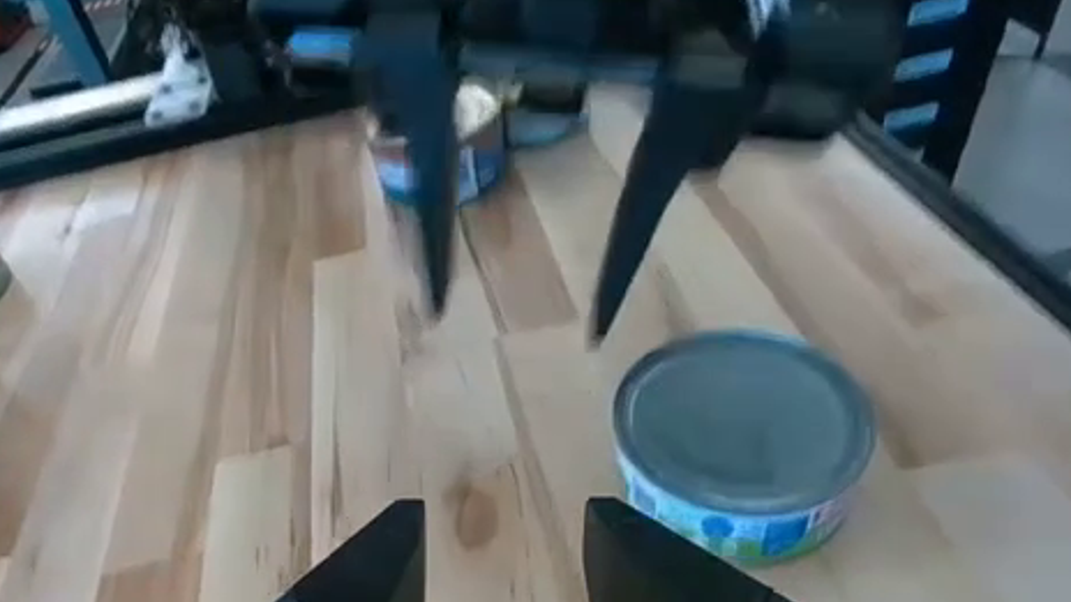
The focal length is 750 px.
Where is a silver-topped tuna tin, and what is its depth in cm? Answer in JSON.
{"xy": [744, 434], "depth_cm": 25.1}
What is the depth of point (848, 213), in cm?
38.1
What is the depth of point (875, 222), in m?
0.372
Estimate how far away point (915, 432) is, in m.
0.280
